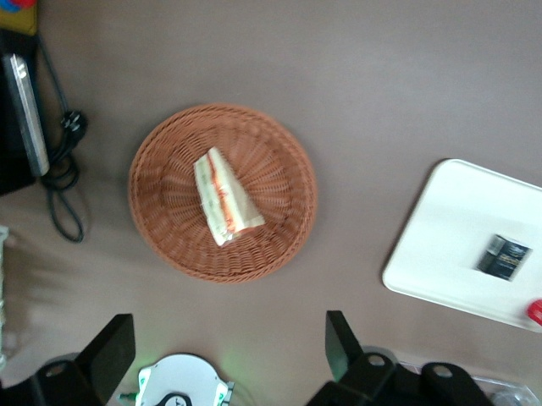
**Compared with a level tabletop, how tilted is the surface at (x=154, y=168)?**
58°

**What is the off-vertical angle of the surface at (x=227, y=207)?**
47°

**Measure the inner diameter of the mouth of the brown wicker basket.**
27.2 cm

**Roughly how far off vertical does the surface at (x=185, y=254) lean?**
35°

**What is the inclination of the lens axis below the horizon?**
71°

